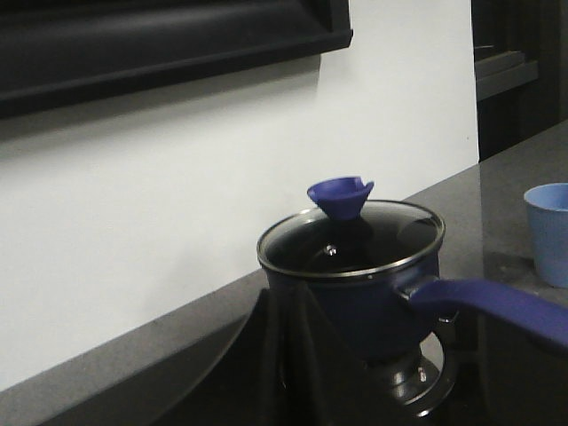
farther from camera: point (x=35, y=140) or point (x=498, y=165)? point (x=498, y=165)
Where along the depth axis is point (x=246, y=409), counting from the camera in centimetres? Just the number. 6.2
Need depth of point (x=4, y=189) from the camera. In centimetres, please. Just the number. 45.8
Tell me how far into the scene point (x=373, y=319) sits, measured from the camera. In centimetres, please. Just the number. 34.2
